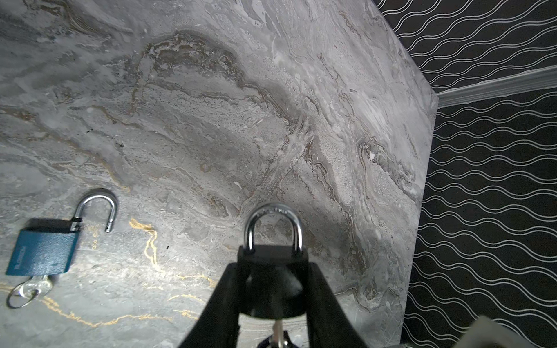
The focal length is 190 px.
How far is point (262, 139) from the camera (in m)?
0.30
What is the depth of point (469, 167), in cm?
57.0
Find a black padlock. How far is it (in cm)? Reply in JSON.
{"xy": [273, 267], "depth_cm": 8.0}
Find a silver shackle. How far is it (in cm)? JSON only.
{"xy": [271, 208], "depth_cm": 8.7}
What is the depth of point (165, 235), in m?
0.23
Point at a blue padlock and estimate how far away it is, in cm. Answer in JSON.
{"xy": [45, 245], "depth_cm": 16.9}
